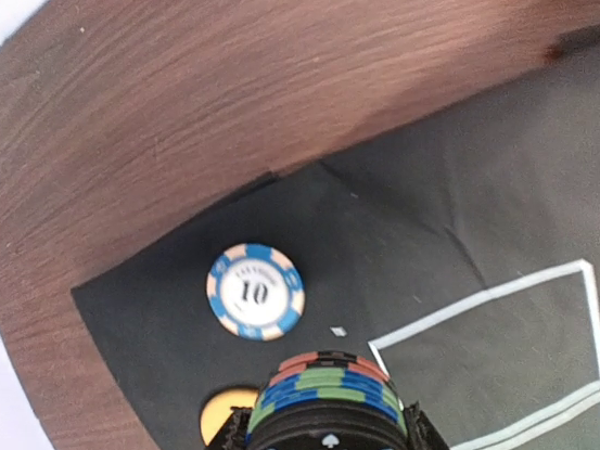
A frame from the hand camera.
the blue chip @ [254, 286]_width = 4.1cm
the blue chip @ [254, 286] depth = 14.7cm
